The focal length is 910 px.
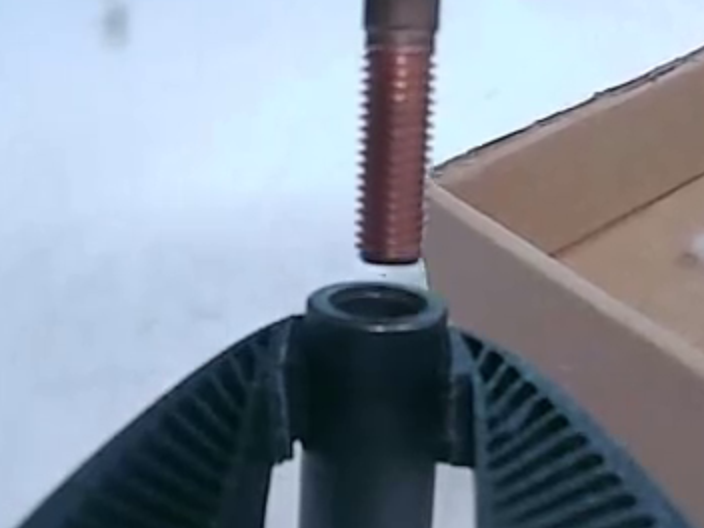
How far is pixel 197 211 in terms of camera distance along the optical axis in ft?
1.012

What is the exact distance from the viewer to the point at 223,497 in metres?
0.093

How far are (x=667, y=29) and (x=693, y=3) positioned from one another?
29 mm

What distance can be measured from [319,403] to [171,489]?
27 mm

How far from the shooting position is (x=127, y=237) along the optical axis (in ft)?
0.994

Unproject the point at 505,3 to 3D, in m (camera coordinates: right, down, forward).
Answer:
(0.069, -0.118, 0.403)

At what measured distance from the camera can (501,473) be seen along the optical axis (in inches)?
3.76

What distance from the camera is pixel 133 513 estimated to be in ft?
0.295

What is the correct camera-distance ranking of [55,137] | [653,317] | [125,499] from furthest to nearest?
1. [55,137]
2. [653,317]
3. [125,499]

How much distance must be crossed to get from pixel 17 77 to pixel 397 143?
1.227 feet

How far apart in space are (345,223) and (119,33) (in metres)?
0.232

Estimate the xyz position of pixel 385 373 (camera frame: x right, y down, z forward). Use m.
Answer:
(0.004, 0.013, 0.113)

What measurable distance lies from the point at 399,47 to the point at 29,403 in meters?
0.180

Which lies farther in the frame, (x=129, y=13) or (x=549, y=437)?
(x=129, y=13)

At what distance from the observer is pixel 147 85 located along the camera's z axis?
15.69 inches

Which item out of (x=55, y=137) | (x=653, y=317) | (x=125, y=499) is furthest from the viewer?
(x=55, y=137)

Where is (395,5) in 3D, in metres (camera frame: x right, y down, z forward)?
(0.005, -0.030, 0.104)

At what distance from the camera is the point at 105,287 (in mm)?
283

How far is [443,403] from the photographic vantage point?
0.378ft

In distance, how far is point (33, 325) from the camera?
0.273 metres

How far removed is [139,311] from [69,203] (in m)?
0.077

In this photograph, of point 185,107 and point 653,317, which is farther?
point 185,107

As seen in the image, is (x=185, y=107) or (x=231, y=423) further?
(x=185, y=107)
